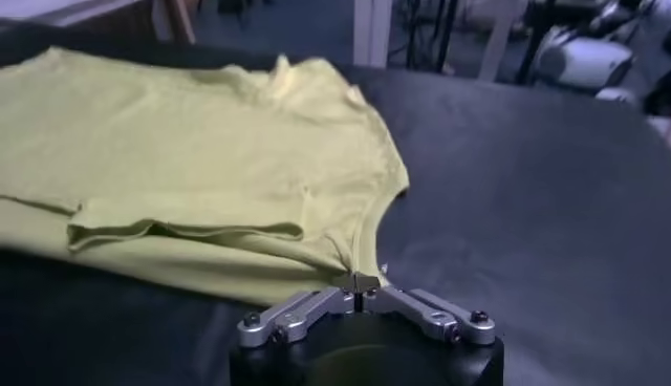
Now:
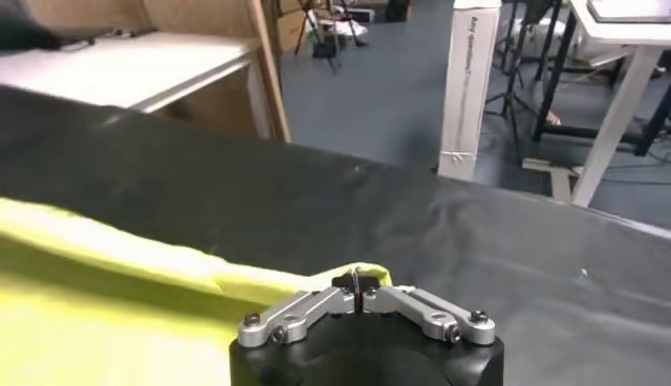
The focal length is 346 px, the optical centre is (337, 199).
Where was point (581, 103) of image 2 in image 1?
[470, 58]
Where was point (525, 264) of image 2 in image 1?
[417, 108]
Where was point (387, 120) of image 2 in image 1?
hidden
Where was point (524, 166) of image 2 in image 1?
hidden
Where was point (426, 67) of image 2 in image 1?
[334, 25]
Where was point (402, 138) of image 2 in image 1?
hidden
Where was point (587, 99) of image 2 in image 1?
[475, 55]
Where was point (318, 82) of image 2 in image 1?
[225, 37]
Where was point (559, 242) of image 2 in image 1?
[441, 96]
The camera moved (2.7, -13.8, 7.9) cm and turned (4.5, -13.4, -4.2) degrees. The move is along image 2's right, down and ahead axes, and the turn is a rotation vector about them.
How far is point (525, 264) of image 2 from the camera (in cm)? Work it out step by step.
In image 1: (417, 108)
Lens distortion: small
Corrected for the turn = (417, 108) rotated by (-4.5, 13.4, 4.2) degrees = (513, 139)
Shift in y = 139 − 264 = -125 px
Pixels from centre = 139 − 199 = -60 px
Depth = (focal length × move down − pixels from centre × move ahead) / shift = (346 × (-13.8) − (-60) × 7.9) / (-125) = (-4774.8 − (-474)) / (-125) = -4300.8 / (-125) = 34.4 cm
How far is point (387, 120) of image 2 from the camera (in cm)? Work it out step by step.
In image 1: hidden, so can't triangulate
Depth by eye ≈ 240.0 cm
